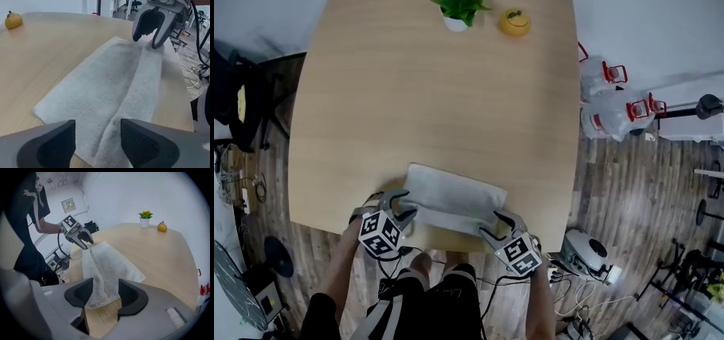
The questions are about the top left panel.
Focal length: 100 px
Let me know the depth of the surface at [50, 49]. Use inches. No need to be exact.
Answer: It's roughly 9 inches from the lens.
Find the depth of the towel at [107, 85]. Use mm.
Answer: It's 182 millimeters away.
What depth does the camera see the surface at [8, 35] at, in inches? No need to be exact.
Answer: Depth: 12 inches.
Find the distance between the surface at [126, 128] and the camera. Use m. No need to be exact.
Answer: Close to 0.09 meters.
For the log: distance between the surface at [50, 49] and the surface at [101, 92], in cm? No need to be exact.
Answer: approx 19 centimeters
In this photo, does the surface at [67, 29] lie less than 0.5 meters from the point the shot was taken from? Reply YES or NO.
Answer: YES
